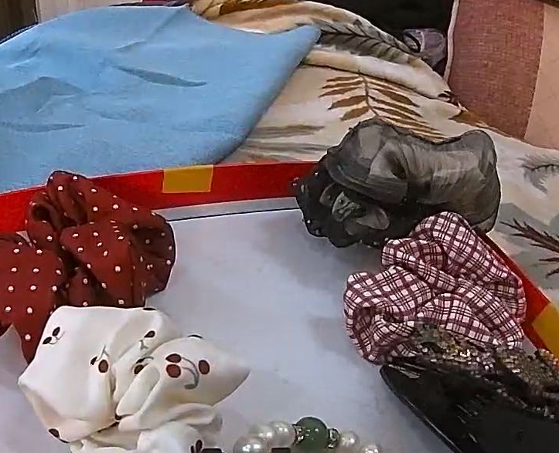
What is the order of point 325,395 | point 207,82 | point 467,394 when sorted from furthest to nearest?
point 207,82 → point 325,395 → point 467,394

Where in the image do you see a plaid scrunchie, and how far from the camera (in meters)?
[437, 287], 0.181 meters

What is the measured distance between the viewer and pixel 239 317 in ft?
0.61

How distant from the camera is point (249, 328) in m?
0.18

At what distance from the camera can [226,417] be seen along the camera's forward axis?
0.489 feet

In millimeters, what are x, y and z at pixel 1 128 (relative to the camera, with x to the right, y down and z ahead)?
(-188, -79, 287)

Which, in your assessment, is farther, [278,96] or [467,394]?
[278,96]

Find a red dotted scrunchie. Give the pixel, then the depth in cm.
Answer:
(66, 268), 14.9 cm

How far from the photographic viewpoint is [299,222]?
0.25 meters

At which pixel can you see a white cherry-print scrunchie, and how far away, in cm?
(127, 387), 10.8 cm

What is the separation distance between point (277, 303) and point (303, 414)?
5.4 cm

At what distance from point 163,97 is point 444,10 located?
0.42 m

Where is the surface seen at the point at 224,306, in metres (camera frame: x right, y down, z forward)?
(-0.022, 0.033, 0.191)

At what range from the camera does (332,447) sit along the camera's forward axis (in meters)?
0.14

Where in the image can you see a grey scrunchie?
(398, 187)

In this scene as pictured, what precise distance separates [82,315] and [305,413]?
83mm

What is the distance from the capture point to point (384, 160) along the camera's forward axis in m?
0.20

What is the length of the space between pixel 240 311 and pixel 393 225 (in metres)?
0.08

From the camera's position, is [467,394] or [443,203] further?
[443,203]

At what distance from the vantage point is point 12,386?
143mm

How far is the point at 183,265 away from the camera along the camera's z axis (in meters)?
0.21
